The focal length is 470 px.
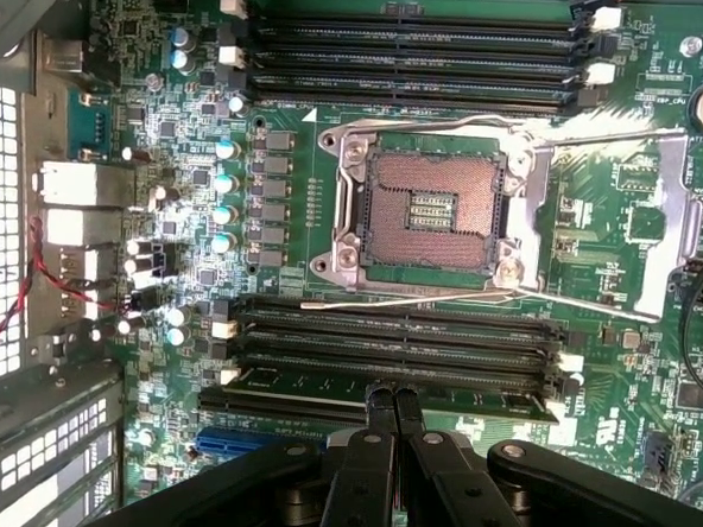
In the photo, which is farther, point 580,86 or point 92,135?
point 92,135

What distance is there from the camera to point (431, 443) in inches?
4.16

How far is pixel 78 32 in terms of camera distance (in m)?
0.21

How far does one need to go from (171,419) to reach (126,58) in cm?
17.3

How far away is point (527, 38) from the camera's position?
0.628 ft

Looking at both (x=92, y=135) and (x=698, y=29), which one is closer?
(x=698, y=29)

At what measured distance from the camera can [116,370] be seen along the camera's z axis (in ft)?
0.75

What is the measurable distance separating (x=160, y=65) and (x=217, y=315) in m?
0.12

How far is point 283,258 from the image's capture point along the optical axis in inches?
8.35

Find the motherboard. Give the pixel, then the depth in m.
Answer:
(621, 226), 0.197 m

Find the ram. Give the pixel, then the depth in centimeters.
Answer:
(336, 387), 20.1 centimeters

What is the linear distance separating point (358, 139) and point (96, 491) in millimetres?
205

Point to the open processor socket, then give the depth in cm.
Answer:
(425, 208), 20.4 cm

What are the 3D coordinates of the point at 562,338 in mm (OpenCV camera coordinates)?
(87, 31, 191)

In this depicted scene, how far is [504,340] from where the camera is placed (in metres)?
0.20

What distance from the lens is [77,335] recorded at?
0.22 m

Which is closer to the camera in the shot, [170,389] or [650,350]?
[650,350]

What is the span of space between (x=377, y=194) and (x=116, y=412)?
16.5 centimetres

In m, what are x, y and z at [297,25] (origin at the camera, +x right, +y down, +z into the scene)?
(-0.023, -0.103, 0.202)

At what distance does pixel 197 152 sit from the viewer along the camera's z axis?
0.22 metres
